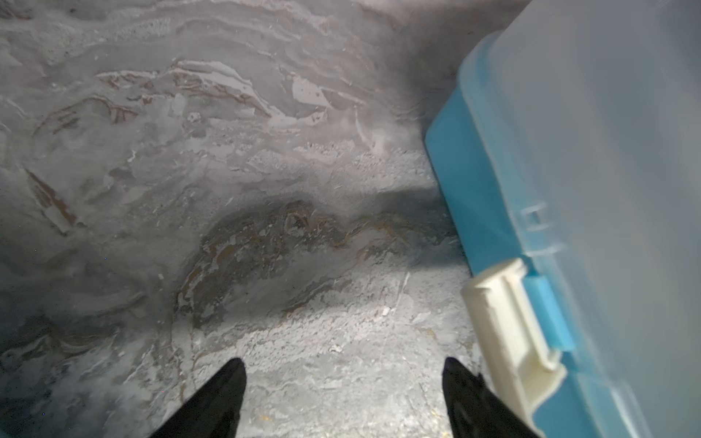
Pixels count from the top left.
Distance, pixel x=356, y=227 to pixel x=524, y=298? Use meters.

0.105 m

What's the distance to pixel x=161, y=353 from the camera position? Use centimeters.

15.4 cm

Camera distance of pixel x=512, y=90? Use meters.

0.115 m

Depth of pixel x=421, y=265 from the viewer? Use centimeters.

18.2 cm

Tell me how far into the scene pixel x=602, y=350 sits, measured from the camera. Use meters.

0.101 m

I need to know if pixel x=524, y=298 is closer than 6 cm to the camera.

nope

